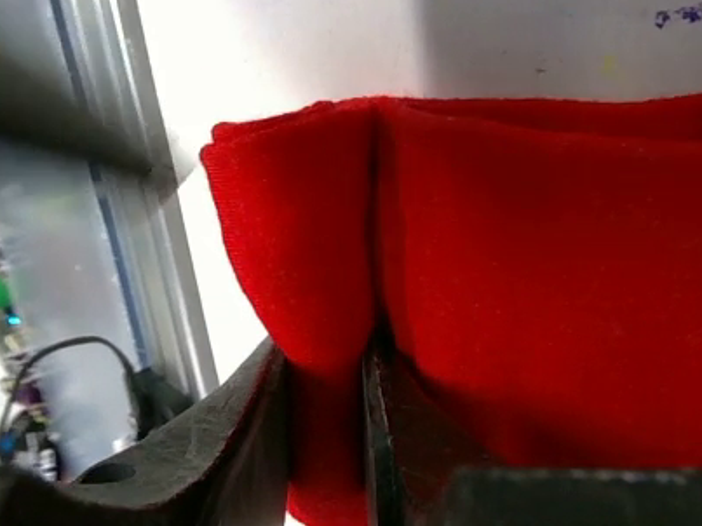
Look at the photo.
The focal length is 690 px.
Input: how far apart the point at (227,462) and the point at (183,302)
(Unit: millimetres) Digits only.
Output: 184
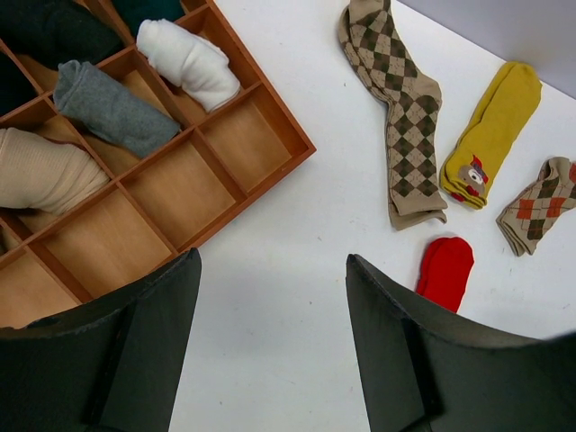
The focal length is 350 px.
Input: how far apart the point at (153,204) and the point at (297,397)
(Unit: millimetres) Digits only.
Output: 268
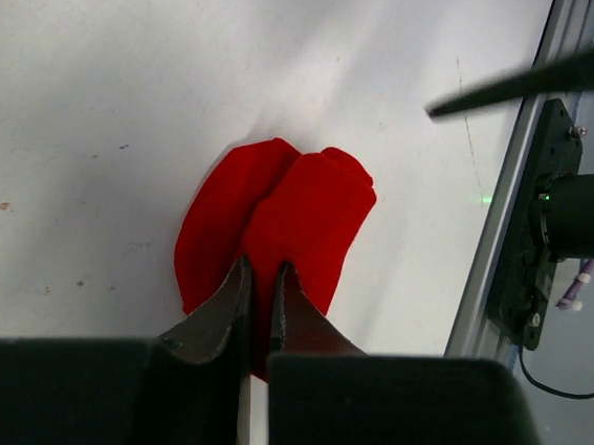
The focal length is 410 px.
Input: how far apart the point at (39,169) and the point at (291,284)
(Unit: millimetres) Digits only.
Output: 84
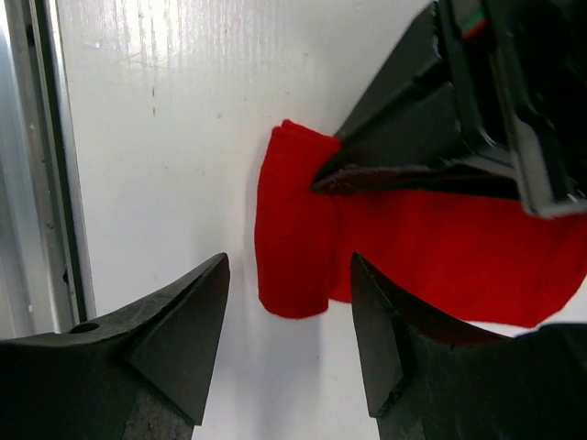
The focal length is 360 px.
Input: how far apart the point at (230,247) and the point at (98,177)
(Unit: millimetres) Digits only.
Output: 65
